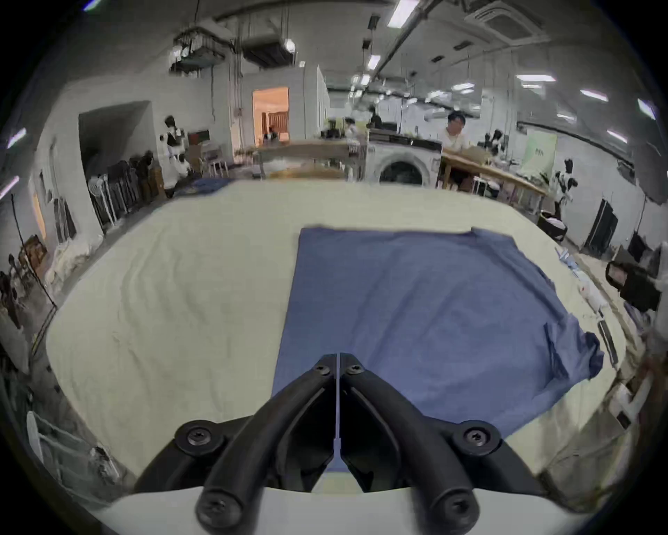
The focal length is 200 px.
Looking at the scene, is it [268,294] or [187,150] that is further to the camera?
[187,150]

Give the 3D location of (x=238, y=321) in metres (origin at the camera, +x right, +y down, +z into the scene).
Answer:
(-0.138, 0.076, 0.257)

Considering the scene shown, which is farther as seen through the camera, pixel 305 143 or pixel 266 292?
pixel 305 143

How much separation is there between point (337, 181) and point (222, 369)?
914mm

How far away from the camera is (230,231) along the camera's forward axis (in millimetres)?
466

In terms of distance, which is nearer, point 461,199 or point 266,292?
point 266,292

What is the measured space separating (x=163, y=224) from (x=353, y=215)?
64.9 centimetres

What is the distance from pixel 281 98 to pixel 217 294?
678.4 cm

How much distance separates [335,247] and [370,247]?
7.3cm

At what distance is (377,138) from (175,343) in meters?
1.500

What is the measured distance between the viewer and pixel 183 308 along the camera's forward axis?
0.260 m

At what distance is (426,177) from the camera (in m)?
1.340

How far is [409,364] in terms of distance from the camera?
0.705 feet

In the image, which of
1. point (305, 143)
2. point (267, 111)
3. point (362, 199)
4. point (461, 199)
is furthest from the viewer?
point (267, 111)

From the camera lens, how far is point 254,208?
0.593 metres

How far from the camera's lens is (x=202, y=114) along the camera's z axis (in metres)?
3.554

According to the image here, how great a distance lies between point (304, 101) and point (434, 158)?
5388 millimetres

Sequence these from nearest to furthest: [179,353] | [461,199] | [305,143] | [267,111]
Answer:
[179,353]
[461,199]
[305,143]
[267,111]

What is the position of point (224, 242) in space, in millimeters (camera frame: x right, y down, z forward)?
(-260, -61, 423)

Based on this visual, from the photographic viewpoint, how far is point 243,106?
4.243 meters

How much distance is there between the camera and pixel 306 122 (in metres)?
4.841

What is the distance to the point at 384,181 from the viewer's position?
4.583ft

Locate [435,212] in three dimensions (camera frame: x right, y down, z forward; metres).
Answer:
(0.363, -0.198, 0.636)
